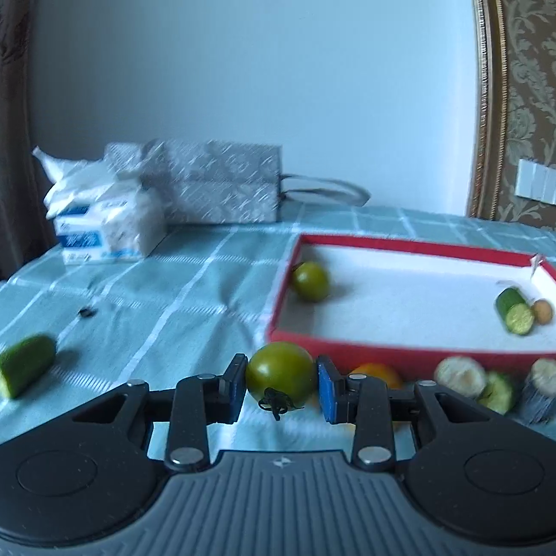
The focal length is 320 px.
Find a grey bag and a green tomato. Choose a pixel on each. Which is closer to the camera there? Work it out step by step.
Grey bag: at (212, 182), depth ≈ 45.5 cm
Green tomato: at (309, 280), depth ≈ 27.6 cm
Compare the depths: 27.6 < 45.5
Closer to the camera: green tomato
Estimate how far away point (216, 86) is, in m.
0.64
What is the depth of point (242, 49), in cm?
59.0
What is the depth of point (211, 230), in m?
0.46
